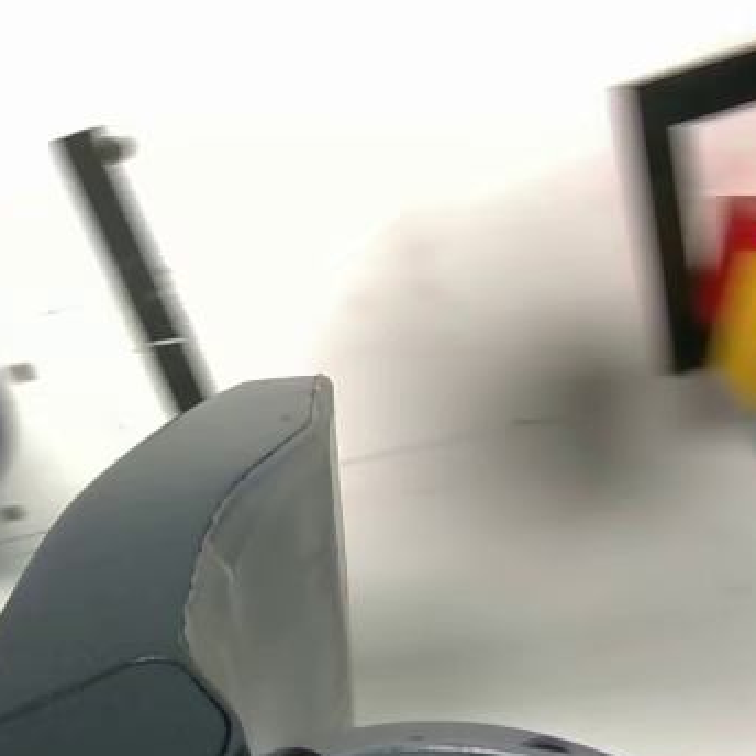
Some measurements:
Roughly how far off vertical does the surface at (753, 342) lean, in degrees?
0

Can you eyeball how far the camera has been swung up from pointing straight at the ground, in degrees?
22

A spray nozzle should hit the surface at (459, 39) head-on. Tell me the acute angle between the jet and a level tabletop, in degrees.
90

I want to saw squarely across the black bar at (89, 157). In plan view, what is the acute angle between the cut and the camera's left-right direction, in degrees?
22

